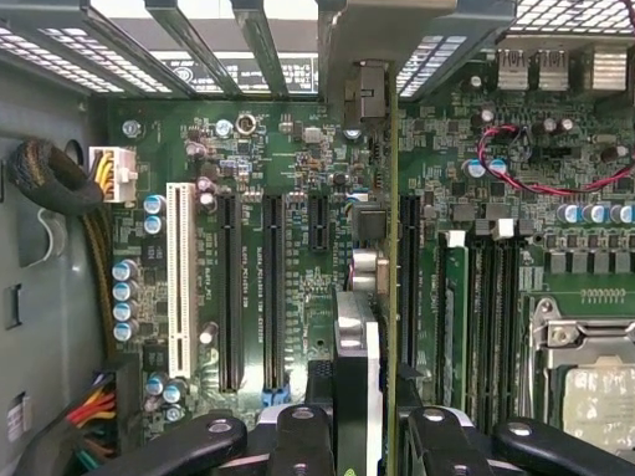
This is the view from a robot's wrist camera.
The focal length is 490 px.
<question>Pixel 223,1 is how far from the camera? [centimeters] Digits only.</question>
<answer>11.6</answer>
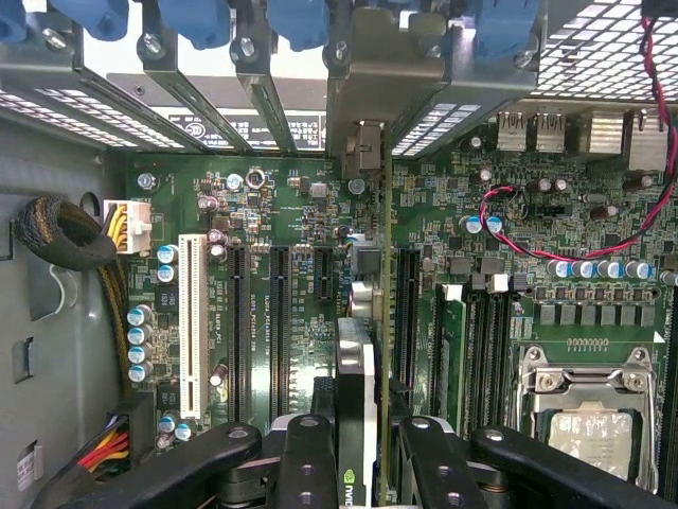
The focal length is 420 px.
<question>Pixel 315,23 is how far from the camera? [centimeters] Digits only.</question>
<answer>8.2</answer>
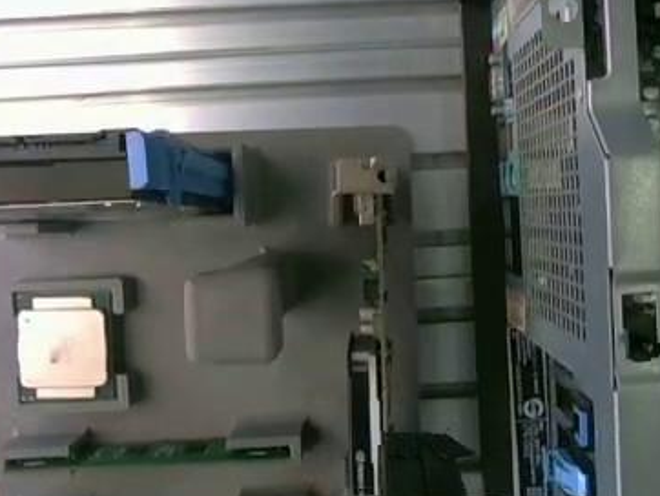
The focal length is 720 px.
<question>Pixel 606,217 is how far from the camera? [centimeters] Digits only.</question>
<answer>20.2</answer>
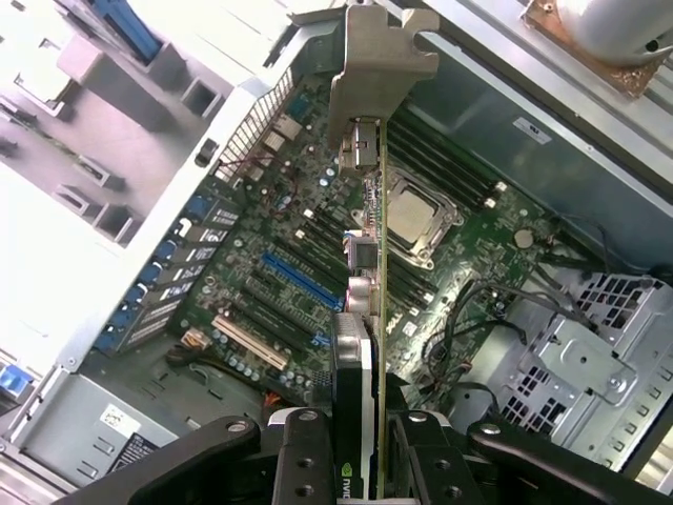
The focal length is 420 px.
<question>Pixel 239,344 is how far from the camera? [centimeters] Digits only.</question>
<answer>42.8</answer>
